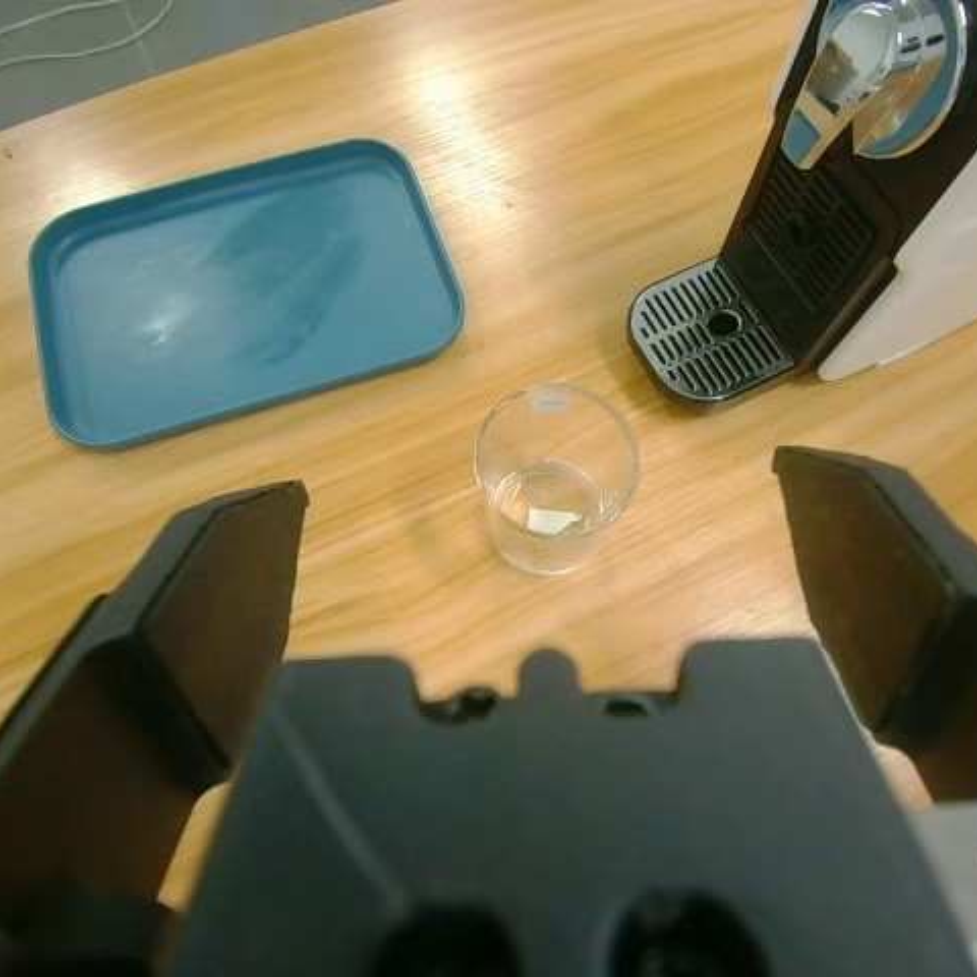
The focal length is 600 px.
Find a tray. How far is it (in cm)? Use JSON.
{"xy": [202, 300], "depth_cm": 36.5}
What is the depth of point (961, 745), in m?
0.07
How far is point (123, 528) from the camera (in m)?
0.32
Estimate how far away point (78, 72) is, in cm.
139.6
